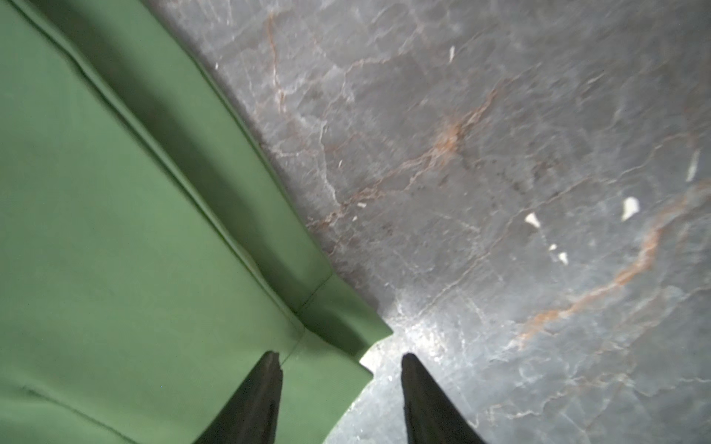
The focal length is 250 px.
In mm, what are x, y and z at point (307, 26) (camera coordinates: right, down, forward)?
(-17, -86, 117)

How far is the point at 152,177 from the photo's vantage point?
0.12m

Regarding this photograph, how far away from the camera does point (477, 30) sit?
0.382 ft

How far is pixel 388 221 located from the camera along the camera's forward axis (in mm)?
126

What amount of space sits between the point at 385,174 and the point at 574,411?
0.520ft

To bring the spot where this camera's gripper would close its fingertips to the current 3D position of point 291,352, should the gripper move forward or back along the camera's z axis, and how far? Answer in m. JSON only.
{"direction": "forward", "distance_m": 0.030}

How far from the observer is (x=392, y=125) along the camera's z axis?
121 millimetres

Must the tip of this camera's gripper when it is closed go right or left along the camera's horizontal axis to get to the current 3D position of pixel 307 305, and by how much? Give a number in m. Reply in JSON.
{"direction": "left", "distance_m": 0.018}

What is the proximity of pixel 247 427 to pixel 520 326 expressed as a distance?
136mm

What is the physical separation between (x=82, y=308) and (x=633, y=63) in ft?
0.93

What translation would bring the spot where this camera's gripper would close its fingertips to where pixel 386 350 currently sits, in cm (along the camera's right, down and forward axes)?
(2.3, 1.3, 3.7)

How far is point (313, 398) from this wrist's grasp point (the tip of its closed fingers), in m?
0.05

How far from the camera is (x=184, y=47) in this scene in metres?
0.12

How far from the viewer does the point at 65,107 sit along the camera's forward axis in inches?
4.32

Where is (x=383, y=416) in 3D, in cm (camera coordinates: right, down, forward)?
(2.2, 9.9, 13.6)

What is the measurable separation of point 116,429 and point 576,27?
0.29 meters

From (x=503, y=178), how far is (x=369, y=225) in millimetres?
70

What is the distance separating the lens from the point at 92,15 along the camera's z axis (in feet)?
0.36

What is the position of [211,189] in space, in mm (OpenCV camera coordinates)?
(-63, -14, 120)

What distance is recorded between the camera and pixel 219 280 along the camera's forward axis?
0.400 ft

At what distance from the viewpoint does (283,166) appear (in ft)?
0.41

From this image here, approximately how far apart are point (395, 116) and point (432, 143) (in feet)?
0.07
